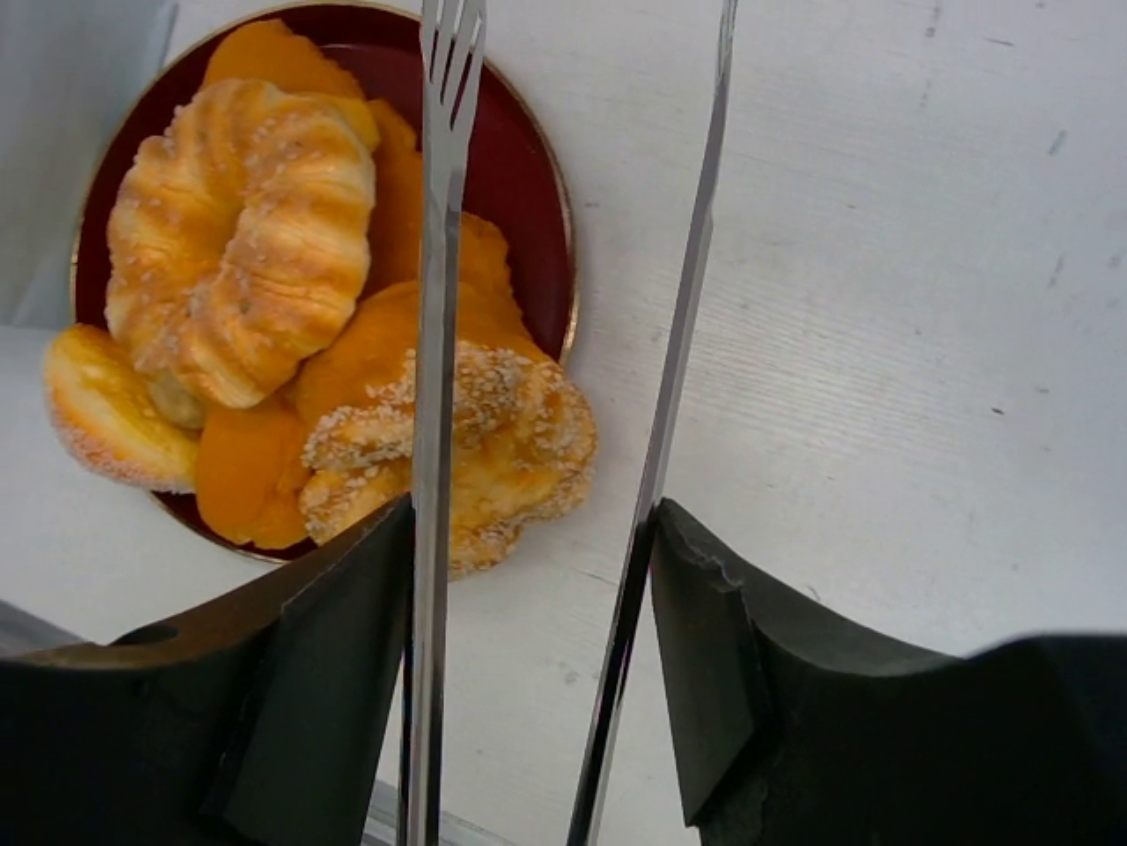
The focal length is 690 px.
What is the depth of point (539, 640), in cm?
37.2
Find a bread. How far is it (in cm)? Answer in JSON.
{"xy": [236, 233], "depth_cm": 27.6}
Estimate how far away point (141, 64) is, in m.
0.415
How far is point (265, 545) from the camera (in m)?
0.339
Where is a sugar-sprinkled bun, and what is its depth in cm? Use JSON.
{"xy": [108, 422], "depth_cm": 34.9}
